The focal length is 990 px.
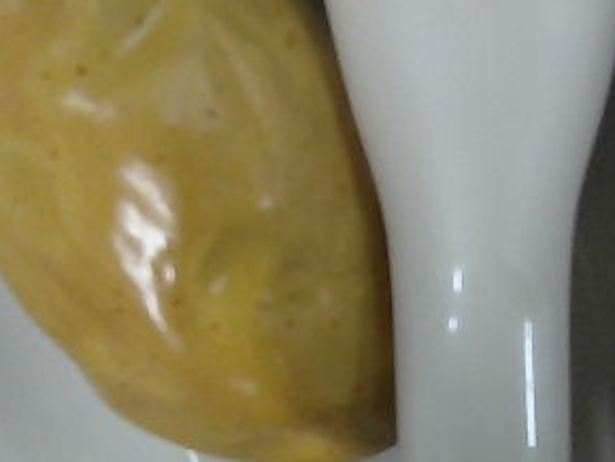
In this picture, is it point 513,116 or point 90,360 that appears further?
point 90,360

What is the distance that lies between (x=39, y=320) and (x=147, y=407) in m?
0.02

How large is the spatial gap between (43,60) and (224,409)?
1.89 inches

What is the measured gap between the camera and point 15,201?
129 millimetres

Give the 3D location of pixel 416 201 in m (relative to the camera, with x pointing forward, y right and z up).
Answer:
(0.117, 0.013, 0.004)

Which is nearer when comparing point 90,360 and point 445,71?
point 445,71

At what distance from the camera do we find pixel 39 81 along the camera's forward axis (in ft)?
0.41

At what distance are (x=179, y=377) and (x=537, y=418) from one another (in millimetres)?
45

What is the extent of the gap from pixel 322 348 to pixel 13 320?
91 millimetres

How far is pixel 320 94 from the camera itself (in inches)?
4.87

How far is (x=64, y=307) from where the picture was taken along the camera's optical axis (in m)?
0.13

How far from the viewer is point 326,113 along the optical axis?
0.407 ft

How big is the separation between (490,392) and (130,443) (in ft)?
0.33

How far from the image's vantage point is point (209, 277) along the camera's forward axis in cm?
12.2

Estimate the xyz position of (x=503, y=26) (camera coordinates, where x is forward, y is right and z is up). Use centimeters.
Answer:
(11.1, 2.2, 2.3)

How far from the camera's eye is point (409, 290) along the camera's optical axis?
120mm

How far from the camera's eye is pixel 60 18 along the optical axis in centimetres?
12.3

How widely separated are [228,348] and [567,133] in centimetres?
4.8

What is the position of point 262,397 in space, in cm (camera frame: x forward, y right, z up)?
(12.5, -0.6, -2.1)

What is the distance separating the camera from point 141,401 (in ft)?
0.44
